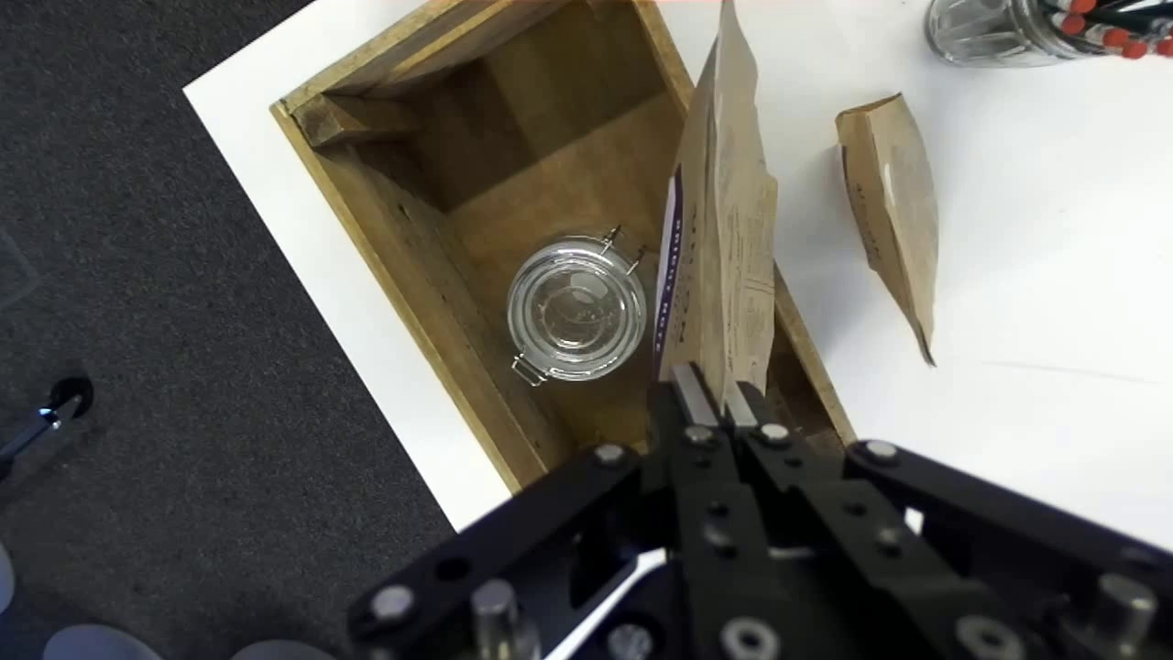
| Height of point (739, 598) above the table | 17 in |
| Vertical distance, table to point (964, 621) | 17 in |
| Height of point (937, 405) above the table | 0 in |
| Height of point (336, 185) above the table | 5 in |
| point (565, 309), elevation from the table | 4 in |
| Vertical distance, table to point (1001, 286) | 0 in |
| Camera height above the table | 20 in |
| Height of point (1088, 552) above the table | 16 in |
